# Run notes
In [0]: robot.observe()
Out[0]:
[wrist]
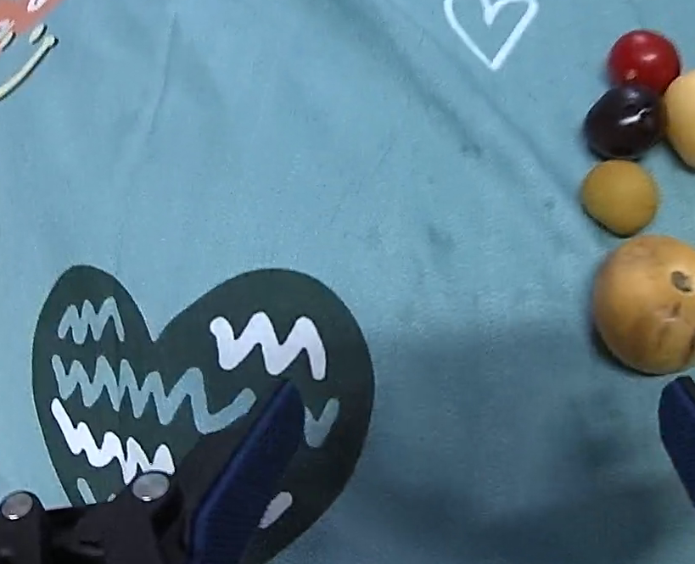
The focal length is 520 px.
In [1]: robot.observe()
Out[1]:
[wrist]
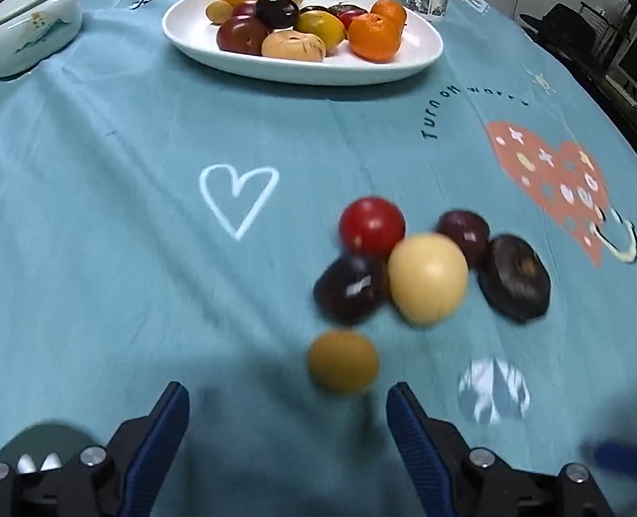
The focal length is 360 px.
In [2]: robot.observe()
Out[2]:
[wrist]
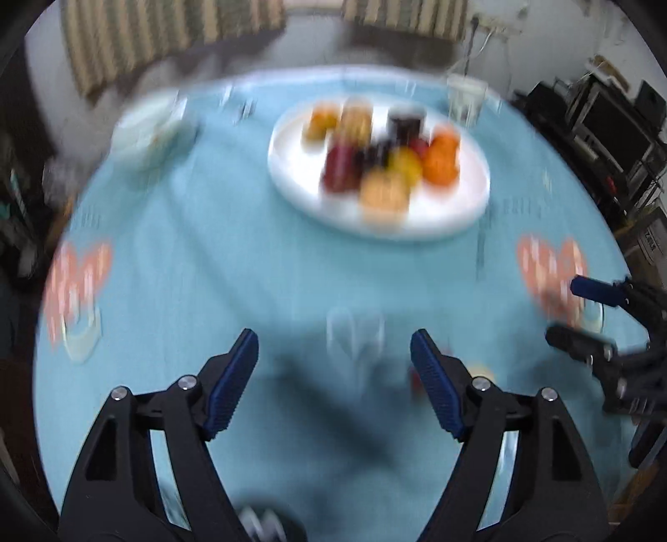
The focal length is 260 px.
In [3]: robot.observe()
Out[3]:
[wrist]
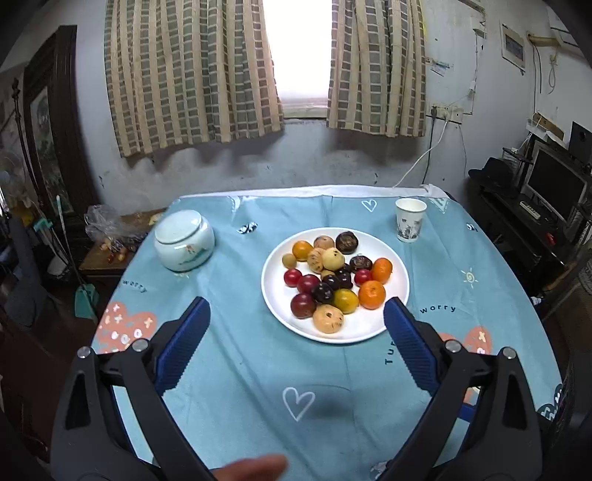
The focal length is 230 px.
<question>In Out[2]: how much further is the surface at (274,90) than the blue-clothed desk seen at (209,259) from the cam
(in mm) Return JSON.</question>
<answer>{"estimate_mm": 178}</answer>
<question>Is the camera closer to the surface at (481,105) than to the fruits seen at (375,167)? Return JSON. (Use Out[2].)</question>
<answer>{"estimate": false}</answer>
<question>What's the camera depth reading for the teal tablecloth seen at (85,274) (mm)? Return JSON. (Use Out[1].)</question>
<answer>{"estimate_mm": 143}</answer>
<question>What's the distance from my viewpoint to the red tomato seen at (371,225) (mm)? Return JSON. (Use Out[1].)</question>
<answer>{"estimate_mm": 156}</answer>
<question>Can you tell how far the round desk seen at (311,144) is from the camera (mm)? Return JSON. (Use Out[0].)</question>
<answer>{"estimate_mm": 197}</answer>
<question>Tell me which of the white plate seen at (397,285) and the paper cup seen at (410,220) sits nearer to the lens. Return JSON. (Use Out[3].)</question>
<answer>{"estimate": "white plate"}</answer>
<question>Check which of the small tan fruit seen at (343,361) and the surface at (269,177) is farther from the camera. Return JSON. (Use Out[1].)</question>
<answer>{"estimate": "surface at (269,177)"}</answer>
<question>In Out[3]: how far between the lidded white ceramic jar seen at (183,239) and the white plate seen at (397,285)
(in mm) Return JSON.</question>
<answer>{"estimate_mm": 401}</answer>
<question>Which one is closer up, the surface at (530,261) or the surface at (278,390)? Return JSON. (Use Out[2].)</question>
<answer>{"estimate": "surface at (278,390)"}</answer>
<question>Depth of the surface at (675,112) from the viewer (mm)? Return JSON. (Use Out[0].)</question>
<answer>{"estimate_mm": 157}</answer>
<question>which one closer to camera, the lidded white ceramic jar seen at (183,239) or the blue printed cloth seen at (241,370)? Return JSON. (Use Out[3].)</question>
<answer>{"estimate": "blue printed cloth"}</answer>
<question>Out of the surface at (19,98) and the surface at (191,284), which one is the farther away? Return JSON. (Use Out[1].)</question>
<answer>{"estimate": "surface at (19,98)"}</answer>
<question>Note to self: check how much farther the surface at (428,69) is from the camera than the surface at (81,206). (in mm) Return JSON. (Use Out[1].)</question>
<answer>{"estimate_mm": 128}</answer>
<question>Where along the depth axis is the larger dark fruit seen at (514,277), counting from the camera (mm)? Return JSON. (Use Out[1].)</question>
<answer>{"estimate_mm": 158}</answer>
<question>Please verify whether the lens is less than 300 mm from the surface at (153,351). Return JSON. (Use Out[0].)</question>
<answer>{"estimate": true}</answer>
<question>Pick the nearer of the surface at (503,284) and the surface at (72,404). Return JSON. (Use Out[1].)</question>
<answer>{"estimate": "surface at (72,404)"}</answer>
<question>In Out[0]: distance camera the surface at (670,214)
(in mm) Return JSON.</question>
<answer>{"estimate_mm": 166}</answer>
